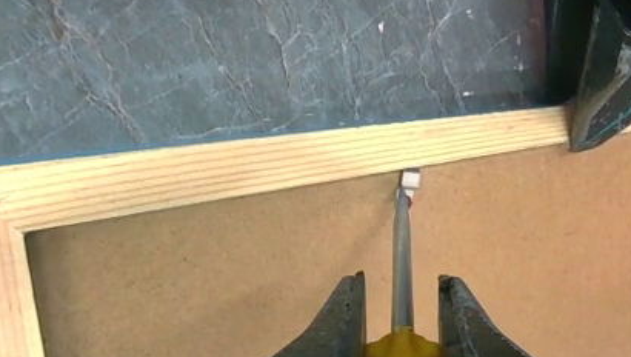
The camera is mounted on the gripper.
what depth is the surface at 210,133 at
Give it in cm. around 20.1 centimeters
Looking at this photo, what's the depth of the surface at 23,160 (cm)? around 17.5 centimeters
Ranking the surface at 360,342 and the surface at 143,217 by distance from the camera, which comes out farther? the surface at 143,217
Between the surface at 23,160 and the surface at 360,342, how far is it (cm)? around 10.7 centimeters
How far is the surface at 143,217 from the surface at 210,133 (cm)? around 3.3 centimeters
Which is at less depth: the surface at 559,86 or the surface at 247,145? the surface at 247,145
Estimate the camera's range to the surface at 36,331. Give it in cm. around 16.4 centimeters
